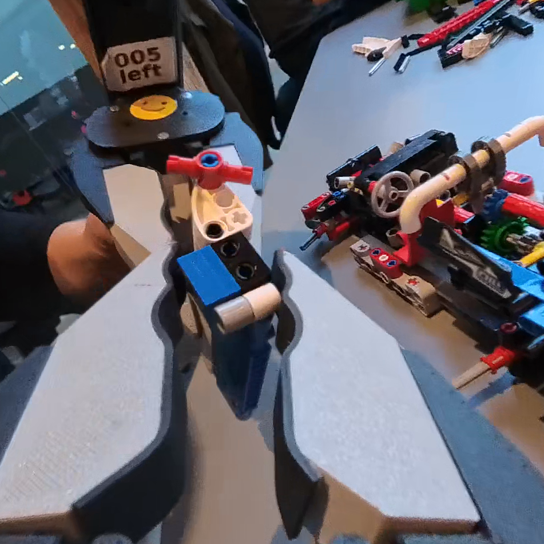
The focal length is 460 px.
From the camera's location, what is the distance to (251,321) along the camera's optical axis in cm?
10.9

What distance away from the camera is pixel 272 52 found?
152.0 cm

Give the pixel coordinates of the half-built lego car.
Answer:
(513, 255)

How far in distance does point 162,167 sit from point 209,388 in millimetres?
127

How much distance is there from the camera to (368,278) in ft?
0.922

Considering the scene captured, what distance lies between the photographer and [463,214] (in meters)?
0.243

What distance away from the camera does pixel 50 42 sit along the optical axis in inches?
106.99

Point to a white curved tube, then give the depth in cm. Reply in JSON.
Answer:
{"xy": [441, 185], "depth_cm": 20.5}

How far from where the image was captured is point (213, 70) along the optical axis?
4.565ft

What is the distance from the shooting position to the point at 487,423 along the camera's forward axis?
80mm

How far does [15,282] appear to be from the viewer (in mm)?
374

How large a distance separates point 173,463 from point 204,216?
7.2 cm

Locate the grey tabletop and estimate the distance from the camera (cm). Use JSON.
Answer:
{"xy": [453, 83], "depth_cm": 45.4}

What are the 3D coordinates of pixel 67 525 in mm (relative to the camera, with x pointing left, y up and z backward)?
(28, -34, -58)

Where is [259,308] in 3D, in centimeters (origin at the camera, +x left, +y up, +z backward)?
(0.4, -0.9, -10.9)
